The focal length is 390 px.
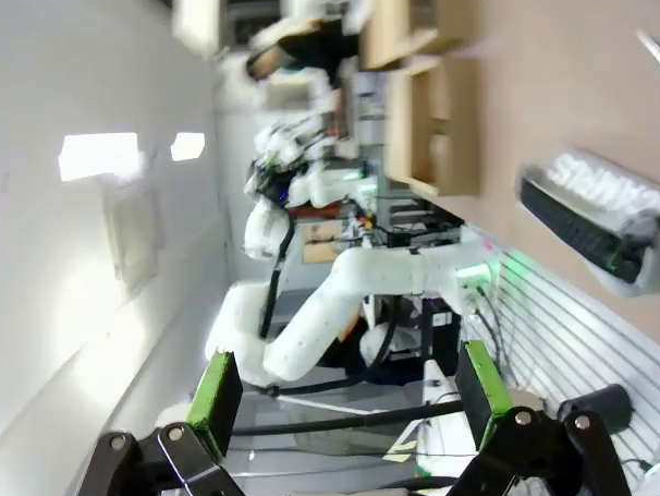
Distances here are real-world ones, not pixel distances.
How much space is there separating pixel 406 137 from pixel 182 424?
0.79 m

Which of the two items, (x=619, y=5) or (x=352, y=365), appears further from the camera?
(x=352, y=365)

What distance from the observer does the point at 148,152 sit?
3.48 m

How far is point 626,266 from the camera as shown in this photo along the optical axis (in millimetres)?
229

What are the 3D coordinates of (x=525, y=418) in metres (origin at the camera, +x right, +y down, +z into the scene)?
(0.052, 0.045, 0.090)

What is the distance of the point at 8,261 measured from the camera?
1.60 metres

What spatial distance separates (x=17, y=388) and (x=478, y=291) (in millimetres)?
2141

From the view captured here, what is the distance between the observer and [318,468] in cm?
329.5

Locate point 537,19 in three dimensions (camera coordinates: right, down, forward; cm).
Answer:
(26.6, -29.2, 39.9)

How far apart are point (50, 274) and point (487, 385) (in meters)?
2.52

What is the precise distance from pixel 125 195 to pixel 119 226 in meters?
0.30

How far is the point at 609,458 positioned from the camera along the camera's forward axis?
0.228ft

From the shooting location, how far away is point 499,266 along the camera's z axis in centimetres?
88.2

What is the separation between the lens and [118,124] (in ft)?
9.54

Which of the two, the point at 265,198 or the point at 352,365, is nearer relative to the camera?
the point at 265,198

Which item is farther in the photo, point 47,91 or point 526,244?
point 47,91

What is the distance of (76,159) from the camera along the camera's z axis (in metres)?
2.33
